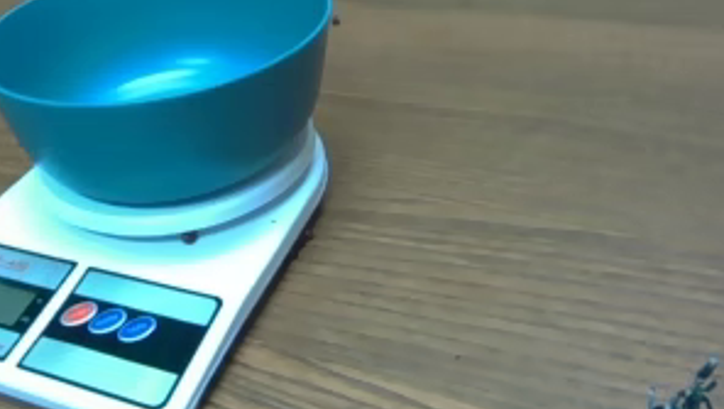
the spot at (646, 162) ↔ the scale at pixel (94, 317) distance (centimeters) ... 29
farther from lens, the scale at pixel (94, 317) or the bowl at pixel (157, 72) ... bowl
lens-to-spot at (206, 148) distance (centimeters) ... 32
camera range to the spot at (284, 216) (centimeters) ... 37
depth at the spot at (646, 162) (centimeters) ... 44
